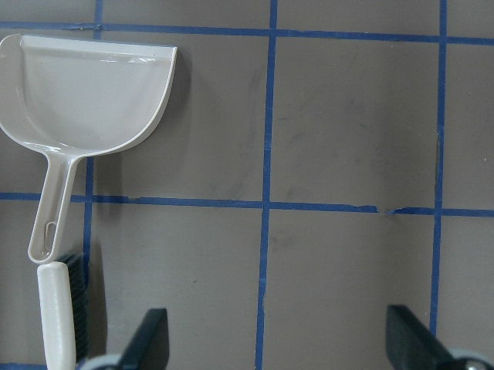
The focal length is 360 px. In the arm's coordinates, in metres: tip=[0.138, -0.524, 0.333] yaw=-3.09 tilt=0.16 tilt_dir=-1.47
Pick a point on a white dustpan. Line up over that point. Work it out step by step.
White dustpan: pixel (89, 96)
Going straight down, the gripper lands at: (261, 242)
Offset right in the picture ≈ -0.230 m
Offset up in the picture ≈ 0.204 m
Picture right, in the arm's axes = (cos(yaw), sin(yaw)) = (cos(-3.09), sin(-3.09)) = (-0.999, -0.052)
Picture up, in the arm's axes = (-sin(yaw), cos(yaw)) = (0.052, -0.999)
Move = offset right · picture right + offset up · picture up = -0.230 · (-0.999, -0.052) + 0.204 · (0.052, -0.999) = (0.240, -0.192) m
Goal = tip + move = (0.138, -0.524) + (0.240, -0.192) = (0.378, -0.716) m
Distance to move = √(0.240² + (-0.192)²) = 0.307 m
Lined up already (within 0.02 m)? 0.307 ≥ 0.02, so no
